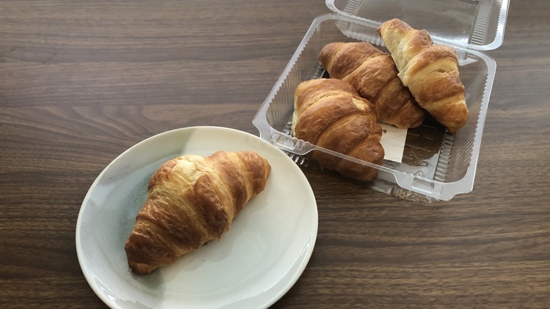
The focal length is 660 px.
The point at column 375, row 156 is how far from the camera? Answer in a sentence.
The point at column 375, row 156 sits about 56.9 cm away.
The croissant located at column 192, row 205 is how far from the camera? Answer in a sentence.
The croissant located at column 192, row 205 sits about 51.6 cm away.
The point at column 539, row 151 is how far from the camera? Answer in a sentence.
The point at column 539, row 151 sits about 59.9 cm away.
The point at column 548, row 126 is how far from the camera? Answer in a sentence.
The point at column 548, row 126 sits about 62.2 cm away.
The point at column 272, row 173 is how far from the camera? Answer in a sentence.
The point at column 272, row 173 sits about 57.1 cm away.
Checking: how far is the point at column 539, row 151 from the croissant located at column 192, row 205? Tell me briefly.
Close to 31.8 cm.
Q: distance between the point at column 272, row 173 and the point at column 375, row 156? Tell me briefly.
9.0 cm
